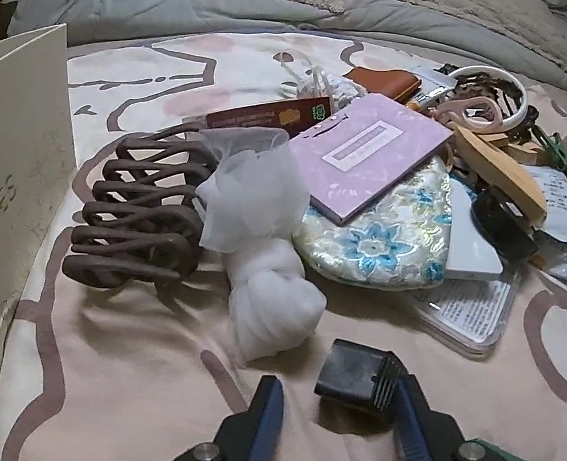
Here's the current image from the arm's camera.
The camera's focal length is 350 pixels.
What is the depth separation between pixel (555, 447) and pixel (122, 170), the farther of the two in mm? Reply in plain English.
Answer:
The additional distance from the camera to pixel (122, 170), beyond pixel (555, 447), is 63 millimetres.
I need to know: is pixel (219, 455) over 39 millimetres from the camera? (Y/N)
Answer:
Y
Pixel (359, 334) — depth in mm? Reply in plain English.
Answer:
The distance from the camera to pixel (359, 334) is 140 millimetres.
